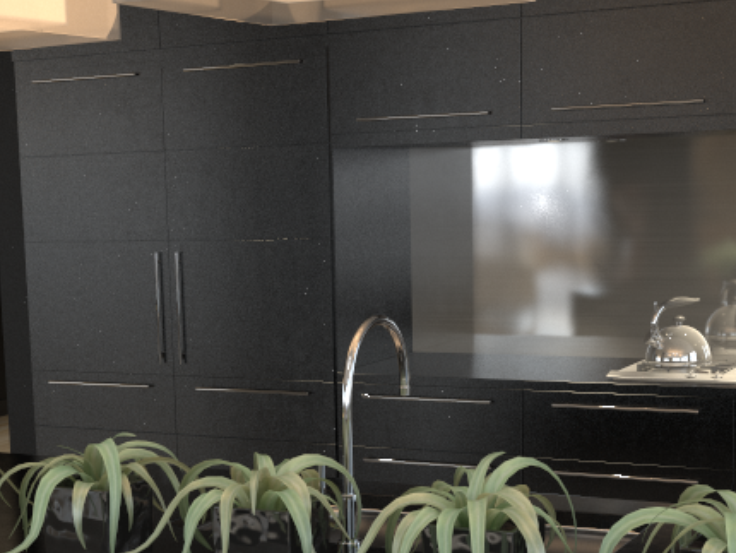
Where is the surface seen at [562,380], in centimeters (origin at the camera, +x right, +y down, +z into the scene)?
(66, 36, 522)

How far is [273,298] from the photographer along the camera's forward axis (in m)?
5.67

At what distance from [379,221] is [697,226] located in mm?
1177

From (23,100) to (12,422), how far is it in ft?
4.38

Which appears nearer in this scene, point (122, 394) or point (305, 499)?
point (305, 499)

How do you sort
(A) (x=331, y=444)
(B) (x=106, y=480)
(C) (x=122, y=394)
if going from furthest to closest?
1. (C) (x=122, y=394)
2. (A) (x=331, y=444)
3. (B) (x=106, y=480)

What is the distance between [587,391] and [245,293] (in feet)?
4.47

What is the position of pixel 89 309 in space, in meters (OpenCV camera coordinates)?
(-1.12, 0.13, 6.04)

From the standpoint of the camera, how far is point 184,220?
19.1 ft

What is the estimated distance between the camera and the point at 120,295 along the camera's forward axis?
19.6ft

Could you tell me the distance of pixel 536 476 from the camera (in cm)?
527

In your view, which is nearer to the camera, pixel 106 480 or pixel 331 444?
pixel 106 480

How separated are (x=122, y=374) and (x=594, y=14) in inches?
90.3

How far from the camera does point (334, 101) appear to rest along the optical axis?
18.1 feet

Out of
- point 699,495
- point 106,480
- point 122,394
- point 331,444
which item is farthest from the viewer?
point 122,394

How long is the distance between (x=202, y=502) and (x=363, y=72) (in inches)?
127

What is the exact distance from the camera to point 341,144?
5506 mm

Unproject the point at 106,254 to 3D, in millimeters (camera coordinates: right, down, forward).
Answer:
(-1037, -89, 5980)

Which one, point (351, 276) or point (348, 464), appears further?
point (351, 276)

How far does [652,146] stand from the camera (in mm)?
5732

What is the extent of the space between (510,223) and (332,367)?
3.13 feet

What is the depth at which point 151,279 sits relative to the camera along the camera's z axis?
5900mm

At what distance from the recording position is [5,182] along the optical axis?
619 cm
